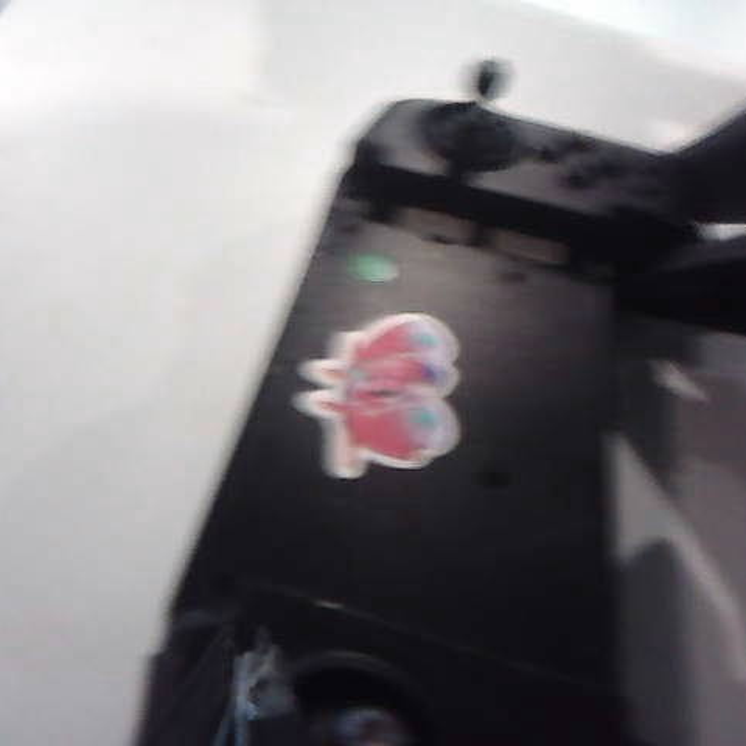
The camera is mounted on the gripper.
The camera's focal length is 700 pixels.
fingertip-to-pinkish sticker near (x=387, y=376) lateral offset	26 mm right
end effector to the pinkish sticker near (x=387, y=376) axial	75 mm
